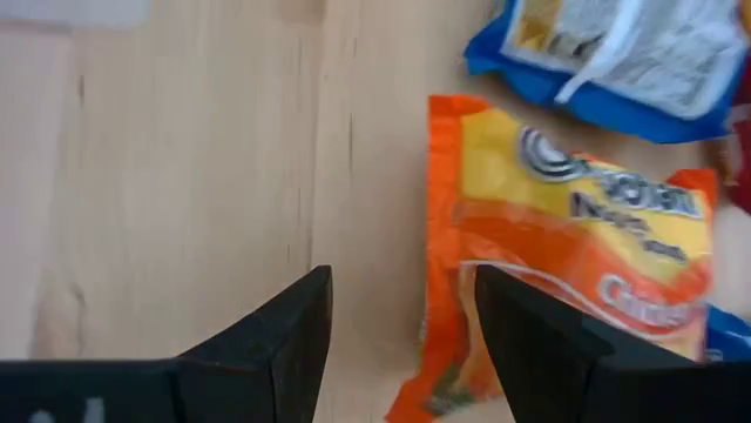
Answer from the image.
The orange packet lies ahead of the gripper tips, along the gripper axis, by 8 mm.
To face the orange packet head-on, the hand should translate 48 mm to the right and 4 mm up.
